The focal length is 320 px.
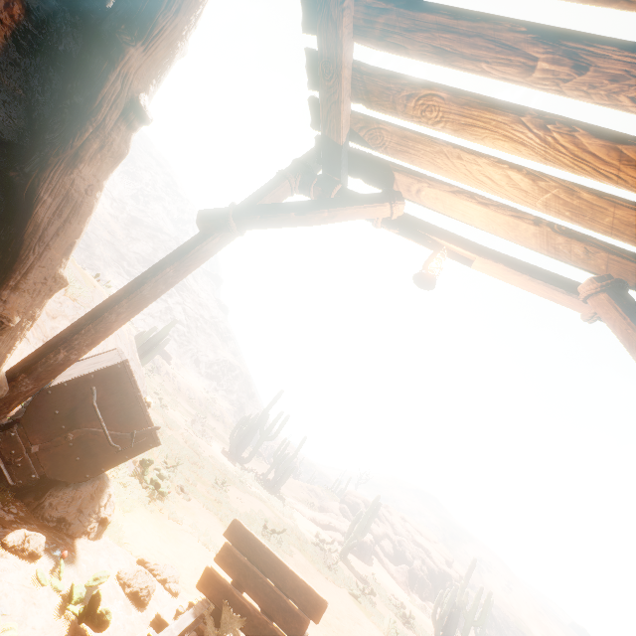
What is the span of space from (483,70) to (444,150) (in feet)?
2.20

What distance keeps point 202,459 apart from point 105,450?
398 inches

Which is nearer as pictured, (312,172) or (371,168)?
(371,168)

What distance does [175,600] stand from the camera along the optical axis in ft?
11.2

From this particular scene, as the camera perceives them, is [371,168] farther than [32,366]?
Yes

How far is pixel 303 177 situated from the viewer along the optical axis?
12.7 ft

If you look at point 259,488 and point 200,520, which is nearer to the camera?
point 200,520

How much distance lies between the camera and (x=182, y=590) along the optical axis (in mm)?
4070

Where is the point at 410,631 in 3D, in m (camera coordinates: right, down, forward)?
(3.64, 12.29, 12.46)

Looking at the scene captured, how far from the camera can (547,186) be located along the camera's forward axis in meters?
2.66

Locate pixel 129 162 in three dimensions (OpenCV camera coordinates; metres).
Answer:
(-41.31, -34.11, 69.75)

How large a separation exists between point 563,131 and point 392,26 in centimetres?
152

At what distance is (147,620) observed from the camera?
2766mm

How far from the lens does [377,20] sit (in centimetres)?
248

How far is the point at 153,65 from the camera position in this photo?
193 centimetres

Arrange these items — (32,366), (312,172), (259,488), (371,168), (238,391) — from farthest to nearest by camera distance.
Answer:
(238,391) > (259,488) > (312,172) > (371,168) > (32,366)

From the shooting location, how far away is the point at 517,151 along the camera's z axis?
102 inches

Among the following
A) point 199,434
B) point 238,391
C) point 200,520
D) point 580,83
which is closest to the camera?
point 580,83

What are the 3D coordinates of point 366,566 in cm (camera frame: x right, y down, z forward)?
(302, 1560, 1992)

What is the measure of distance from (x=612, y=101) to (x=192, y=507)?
925 cm

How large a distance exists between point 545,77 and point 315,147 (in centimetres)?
230

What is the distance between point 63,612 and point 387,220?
4.19 meters

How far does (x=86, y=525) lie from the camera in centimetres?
310
